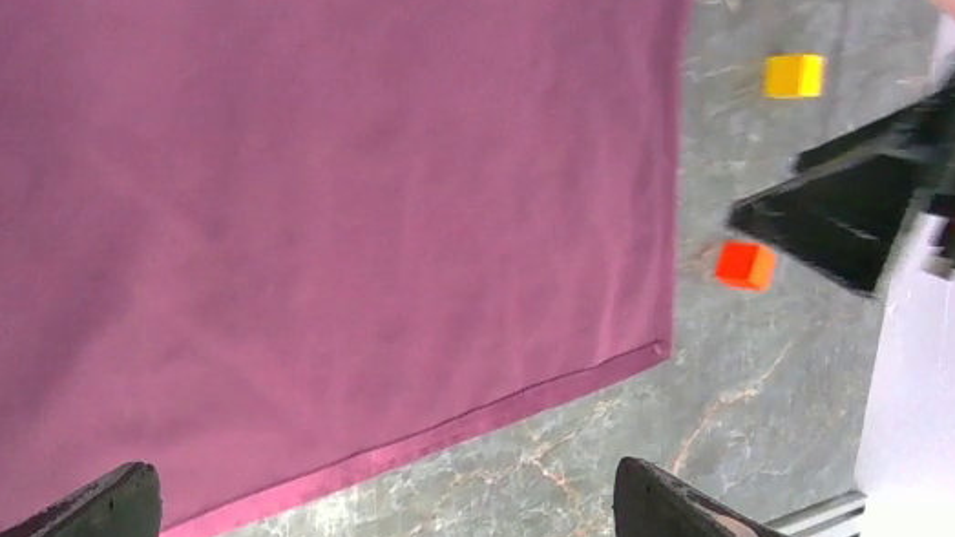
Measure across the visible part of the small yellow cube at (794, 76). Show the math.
Real span: about 3.6 cm
Opposite edges: (764, 76), (822, 76)
Span in the image = 822 - 764 = 58 px
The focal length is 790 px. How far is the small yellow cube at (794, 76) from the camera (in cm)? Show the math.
Distance = focal length * real span / span in the image = 790 * 3.6 / 58 = 49.0 cm
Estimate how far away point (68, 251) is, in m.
0.27
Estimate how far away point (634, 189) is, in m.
0.46
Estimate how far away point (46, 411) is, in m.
0.27
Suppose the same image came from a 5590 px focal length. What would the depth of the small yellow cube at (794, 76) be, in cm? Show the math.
Distance = focal length * real span / span in the image = 5590 * 3.6 / 58 = 347.0 cm
